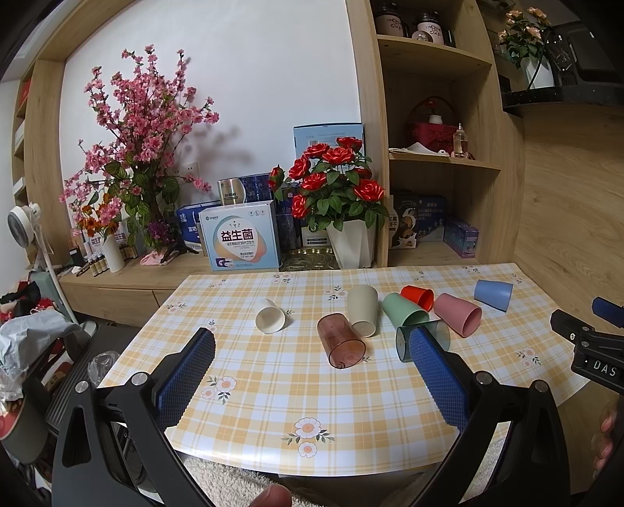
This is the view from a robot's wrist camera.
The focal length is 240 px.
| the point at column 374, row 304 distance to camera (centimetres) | 49.4 |
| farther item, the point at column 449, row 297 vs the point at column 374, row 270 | point at column 374, row 270 |
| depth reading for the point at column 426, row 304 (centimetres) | 52.4 |
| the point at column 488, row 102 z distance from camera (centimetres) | 50.9 |
